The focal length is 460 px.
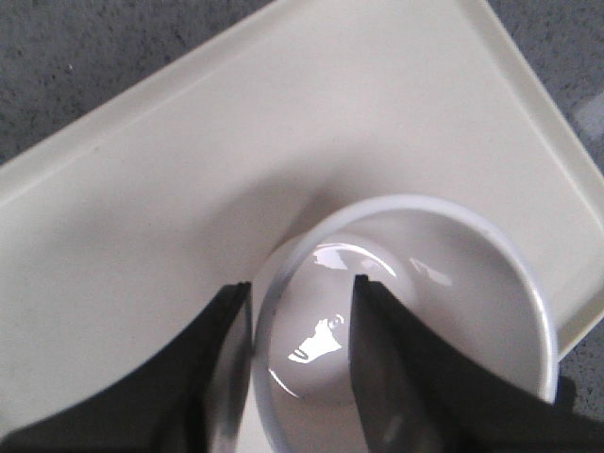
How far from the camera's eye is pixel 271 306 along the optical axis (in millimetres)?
129

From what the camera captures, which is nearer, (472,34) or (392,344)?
(392,344)

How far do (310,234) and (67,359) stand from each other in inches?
5.09

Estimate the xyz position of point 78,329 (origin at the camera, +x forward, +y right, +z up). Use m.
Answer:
(0.197, -0.094, -0.052)

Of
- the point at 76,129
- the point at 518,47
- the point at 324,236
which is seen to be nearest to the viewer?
the point at 324,236

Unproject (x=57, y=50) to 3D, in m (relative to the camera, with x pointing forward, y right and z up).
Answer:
(0.210, -0.111, 0.070)

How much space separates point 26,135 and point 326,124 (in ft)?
0.44

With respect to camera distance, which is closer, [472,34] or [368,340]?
[368,340]

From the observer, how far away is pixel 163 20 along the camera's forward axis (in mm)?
222

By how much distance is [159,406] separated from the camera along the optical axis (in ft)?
0.21

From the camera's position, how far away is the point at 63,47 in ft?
0.69

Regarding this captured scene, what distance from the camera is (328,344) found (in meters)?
0.22

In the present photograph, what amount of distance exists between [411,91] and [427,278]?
99 millimetres

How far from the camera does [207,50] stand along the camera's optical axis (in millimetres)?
213

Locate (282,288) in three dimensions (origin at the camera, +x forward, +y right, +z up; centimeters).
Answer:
(13.0, -0.6, -2.3)

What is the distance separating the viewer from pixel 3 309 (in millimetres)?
192

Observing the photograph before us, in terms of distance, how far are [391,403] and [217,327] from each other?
37 millimetres

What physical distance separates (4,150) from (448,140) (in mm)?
209

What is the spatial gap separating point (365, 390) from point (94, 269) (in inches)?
5.55

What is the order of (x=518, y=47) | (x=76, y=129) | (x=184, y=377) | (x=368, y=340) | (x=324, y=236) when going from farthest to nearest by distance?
(x=518, y=47) > (x=76, y=129) > (x=324, y=236) > (x=368, y=340) > (x=184, y=377)

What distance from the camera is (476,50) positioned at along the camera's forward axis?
0.25 m

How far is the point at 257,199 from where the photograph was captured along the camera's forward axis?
0.718ft

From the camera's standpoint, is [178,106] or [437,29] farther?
[437,29]
